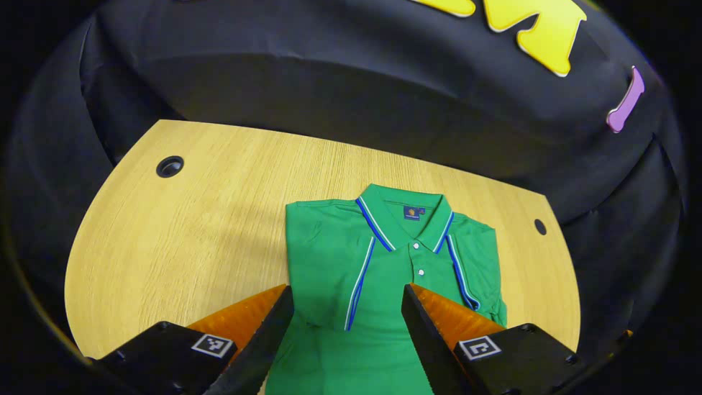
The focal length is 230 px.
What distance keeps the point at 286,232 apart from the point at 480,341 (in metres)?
0.254

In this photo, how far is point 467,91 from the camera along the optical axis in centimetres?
29.1

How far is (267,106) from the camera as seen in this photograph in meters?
0.343

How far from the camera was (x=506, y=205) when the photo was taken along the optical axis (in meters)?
0.438

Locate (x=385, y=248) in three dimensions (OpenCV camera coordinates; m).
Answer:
(0.046, 0.078, 0.299)

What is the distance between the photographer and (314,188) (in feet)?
1.114

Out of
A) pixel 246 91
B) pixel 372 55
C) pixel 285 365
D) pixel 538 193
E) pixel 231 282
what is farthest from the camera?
pixel 538 193

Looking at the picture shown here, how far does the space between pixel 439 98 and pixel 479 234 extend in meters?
0.264

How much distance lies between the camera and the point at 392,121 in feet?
1.198

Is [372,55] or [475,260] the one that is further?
[475,260]

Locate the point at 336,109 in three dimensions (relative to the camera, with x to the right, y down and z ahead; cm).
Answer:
(-2.3, -16.3, 34.8)

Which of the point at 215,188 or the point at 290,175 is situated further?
the point at 290,175

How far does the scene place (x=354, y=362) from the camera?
19.0 centimetres

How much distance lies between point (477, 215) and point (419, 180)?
0.136 meters

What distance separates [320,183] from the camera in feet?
1.146

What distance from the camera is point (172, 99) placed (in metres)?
0.300

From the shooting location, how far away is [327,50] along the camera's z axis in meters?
0.257

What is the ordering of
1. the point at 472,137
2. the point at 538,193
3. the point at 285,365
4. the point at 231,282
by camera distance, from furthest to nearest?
the point at 538,193, the point at 472,137, the point at 231,282, the point at 285,365

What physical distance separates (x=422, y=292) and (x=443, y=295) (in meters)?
0.176

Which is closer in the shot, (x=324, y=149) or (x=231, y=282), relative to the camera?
(x=231, y=282)

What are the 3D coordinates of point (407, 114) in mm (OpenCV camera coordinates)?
(92, -156, 348)

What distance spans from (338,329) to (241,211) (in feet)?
0.687

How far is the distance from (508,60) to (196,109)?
21.27 inches
